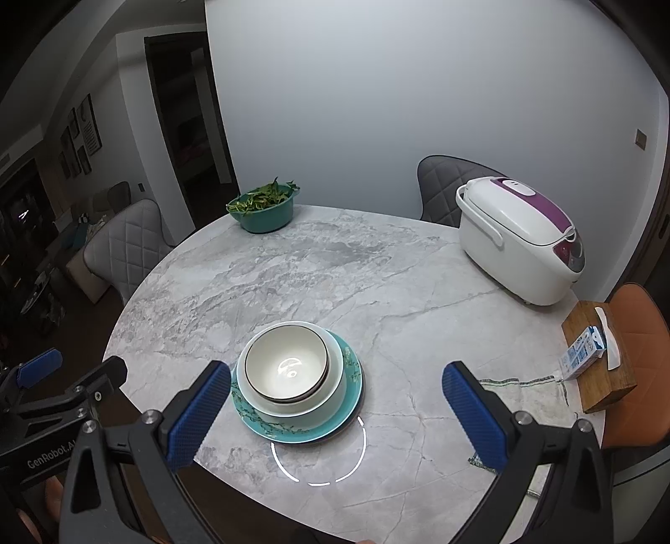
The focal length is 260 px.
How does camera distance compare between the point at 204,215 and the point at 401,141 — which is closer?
the point at 401,141

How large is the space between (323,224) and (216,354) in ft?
1.478

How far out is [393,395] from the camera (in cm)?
35.8

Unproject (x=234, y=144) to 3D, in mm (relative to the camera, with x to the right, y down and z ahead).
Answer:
(-515, -737, 1096)

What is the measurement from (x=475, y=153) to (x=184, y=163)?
308.5cm

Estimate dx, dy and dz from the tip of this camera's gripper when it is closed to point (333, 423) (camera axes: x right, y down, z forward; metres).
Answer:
(-0.003, 0.146, 0.184)

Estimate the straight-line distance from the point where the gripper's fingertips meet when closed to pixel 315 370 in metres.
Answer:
0.198

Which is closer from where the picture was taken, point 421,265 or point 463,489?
point 463,489

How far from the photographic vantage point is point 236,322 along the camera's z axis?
0.488 meters

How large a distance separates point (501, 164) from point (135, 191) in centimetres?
252.9

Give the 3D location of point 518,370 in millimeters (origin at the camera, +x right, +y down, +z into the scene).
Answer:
(320, 144, 346)

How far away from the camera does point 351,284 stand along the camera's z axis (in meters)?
0.533

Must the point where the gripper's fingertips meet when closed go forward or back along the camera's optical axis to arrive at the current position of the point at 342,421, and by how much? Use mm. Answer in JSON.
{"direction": "forward", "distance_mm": 185}

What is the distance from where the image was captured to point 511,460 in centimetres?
4.6

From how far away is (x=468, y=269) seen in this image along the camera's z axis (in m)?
0.535

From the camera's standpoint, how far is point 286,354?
13.18 inches

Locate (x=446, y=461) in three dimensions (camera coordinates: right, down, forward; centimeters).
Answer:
(15.4, 23.9, 27.0)

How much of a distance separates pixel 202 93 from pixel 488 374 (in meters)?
3.077

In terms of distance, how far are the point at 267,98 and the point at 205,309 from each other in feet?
3.100

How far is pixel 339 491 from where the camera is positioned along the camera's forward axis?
0.260 metres

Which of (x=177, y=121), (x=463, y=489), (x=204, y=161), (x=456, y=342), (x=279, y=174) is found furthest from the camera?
(x=204, y=161)

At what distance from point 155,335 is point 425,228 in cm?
73.4

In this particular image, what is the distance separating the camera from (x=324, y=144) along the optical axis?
95.3cm

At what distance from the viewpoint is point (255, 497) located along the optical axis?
0.837 feet

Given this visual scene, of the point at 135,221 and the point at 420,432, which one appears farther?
the point at 135,221

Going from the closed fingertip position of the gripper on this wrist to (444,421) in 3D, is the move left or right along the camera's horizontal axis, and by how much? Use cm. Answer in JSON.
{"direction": "right", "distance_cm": 15.8}

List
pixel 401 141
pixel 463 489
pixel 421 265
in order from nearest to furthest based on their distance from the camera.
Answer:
pixel 463 489
pixel 421 265
pixel 401 141
